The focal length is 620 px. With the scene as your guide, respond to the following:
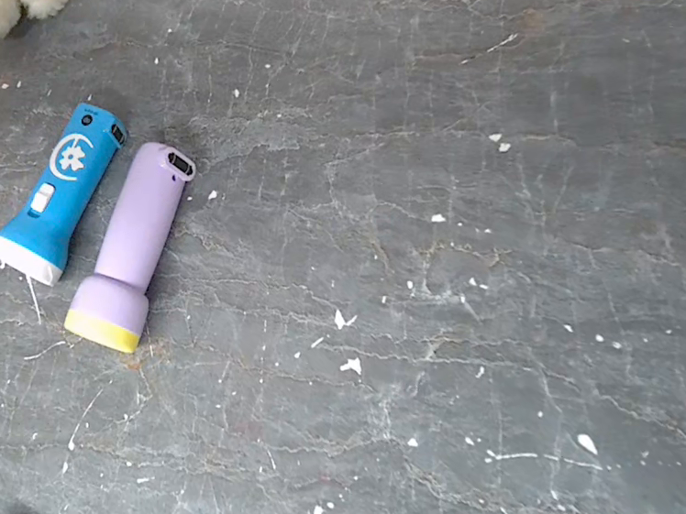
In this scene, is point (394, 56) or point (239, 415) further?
point (394, 56)

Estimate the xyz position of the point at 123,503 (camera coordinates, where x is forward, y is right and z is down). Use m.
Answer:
(0.345, -0.128, 0.133)

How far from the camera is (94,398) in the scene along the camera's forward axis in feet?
1.192

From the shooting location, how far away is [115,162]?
0.405 m

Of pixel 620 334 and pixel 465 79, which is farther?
pixel 465 79

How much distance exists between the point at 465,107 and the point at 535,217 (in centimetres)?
7.1

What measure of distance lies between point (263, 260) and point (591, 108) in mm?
193

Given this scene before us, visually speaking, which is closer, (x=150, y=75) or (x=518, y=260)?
(x=518, y=260)

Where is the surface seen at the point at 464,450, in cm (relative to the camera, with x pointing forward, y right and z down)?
(32.6, 5.5, 8.7)

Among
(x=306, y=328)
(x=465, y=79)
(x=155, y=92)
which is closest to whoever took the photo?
(x=306, y=328)

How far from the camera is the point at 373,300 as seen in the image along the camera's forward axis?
1.153 feet

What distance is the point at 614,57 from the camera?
365 millimetres

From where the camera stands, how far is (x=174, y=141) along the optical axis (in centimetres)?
40.1

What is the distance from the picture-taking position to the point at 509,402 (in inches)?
12.95

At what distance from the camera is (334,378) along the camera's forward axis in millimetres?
344

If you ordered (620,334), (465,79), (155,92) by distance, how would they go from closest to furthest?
(620,334) < (465,79) < (155,92)

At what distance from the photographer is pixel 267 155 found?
1.265ft

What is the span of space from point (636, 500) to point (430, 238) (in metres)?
0.142

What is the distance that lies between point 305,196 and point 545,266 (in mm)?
132

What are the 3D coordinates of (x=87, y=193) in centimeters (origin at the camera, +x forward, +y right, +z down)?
(38.4, -17.1, -3.9)

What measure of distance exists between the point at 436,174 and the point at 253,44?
0.495 feet

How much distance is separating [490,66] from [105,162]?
9.72 inches

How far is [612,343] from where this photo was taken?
329 mm
